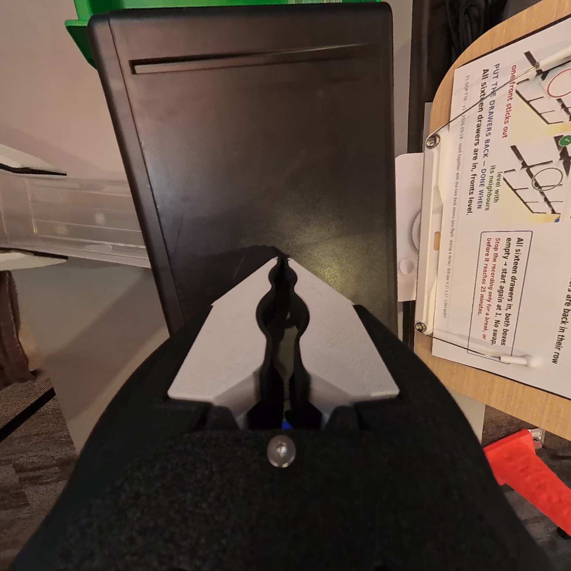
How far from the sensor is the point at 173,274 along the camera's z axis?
14.6 cm

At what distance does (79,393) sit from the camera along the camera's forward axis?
381 mm

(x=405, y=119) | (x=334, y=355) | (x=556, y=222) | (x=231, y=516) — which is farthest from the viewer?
(x=405, y=119)

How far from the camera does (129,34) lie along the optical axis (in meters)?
0.116

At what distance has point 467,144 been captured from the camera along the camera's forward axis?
0.217 m

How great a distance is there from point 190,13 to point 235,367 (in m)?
0.168

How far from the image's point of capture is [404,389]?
0.065m

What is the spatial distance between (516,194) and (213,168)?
0.243 metres

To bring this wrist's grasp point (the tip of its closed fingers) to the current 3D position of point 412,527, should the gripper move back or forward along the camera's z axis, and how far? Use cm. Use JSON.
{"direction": "back", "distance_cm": 11.2}

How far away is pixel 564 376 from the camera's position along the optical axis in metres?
0.202

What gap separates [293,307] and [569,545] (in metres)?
3.074

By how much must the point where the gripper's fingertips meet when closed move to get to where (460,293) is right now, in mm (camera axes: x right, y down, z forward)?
(181, 23, 94)

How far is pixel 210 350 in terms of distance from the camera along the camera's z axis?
0.077 m

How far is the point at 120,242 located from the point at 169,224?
87 millimetres

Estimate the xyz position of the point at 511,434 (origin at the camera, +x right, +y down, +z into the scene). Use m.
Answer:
(1.296, 0.858, 1.376)

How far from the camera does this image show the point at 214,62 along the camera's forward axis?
0.124m

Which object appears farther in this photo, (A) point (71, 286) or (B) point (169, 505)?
(A) point (71, 286)

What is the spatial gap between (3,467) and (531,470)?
256.3 cm

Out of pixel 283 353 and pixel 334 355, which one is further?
pixel 283 353

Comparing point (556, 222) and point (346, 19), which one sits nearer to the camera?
point (346, 19)

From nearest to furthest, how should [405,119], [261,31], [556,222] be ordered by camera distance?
1. [261,31]
2. [556,222]
3. [405,119]

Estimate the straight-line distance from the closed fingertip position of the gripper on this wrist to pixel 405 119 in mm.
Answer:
340

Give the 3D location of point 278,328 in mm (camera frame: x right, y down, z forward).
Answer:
(-5, 29, 164)

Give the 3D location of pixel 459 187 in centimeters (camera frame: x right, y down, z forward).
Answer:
(16.6, -9.3, 22.8)

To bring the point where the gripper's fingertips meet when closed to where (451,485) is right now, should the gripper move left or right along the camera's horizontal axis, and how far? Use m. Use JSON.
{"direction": "right", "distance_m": 0.032}

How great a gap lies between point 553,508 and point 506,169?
5.897 ft

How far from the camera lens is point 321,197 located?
0.148m
